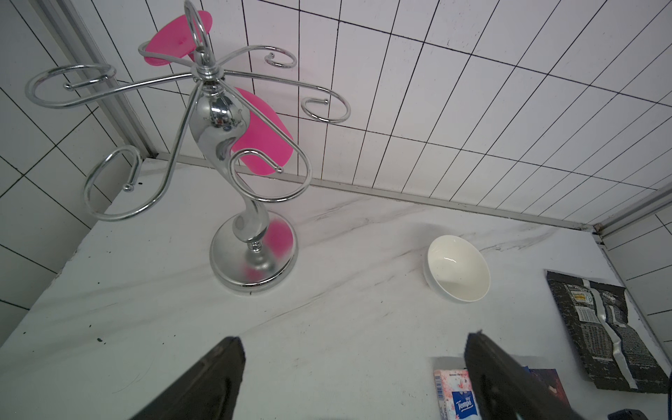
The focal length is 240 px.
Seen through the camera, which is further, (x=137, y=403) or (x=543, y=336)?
(x=543, y=336)

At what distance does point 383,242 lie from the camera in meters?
0.492

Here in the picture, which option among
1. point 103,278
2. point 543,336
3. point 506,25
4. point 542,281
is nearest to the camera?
point 506,25

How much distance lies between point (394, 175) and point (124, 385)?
0.556 m

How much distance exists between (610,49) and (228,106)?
1.769 ft

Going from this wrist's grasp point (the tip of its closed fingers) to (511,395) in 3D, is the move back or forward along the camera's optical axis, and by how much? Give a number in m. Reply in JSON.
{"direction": "back", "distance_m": 0.030}

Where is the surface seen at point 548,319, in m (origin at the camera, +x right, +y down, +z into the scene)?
(0.401, 0.203, 0.468)

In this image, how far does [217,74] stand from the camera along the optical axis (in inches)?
7.38

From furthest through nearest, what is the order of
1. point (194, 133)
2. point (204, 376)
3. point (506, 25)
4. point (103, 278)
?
1. point (103, 278)
2. point (506, 25)
3. point (194, 133)
4. point (204, 376)

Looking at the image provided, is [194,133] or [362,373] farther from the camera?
[362,373]

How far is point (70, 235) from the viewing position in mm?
392

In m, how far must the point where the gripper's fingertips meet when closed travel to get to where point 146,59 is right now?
0.291

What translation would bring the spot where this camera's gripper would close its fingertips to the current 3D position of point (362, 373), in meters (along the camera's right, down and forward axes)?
(0.024, 0.180, 0.262)

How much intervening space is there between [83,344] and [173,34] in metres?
0.385

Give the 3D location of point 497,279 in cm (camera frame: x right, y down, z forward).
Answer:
(31.8, 13.6, 49.6)

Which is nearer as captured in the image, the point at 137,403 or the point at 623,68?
the point at 137,403

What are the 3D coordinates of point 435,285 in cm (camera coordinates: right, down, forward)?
(15.4, 12.1, 40.7)

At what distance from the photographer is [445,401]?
349mm

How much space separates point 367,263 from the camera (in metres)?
0.459

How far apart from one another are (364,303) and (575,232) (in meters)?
0.619

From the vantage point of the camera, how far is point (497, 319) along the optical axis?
0.447m

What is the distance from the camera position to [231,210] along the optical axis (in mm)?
465

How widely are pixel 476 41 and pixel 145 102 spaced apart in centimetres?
57.8

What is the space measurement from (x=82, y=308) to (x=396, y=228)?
52.8 cm

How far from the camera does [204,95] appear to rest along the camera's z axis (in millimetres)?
194

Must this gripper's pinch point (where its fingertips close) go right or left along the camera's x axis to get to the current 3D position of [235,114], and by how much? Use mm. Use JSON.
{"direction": "left", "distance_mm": 100}

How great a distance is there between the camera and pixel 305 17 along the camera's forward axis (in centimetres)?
33.7
